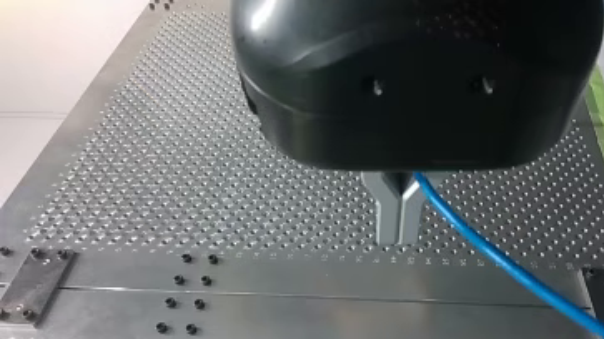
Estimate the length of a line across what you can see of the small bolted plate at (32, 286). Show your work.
Real span ≈ 9.3 cm
Edges: (13, 323), (52, 250)
Apparent span = √((52 - 13)² + (323 - 250)²) = 83 px
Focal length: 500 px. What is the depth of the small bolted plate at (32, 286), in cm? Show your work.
Distance = focal length · real span / apparent span = 500 · 9.3 / 83 = 56.0 cm
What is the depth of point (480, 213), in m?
0.63
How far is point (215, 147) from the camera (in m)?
0.72
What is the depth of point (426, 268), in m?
0.57
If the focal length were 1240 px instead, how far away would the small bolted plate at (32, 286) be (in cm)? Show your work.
Distance = focal length · real span / apparent span = 1240 · 9.3 / 83 = 138.9 cm
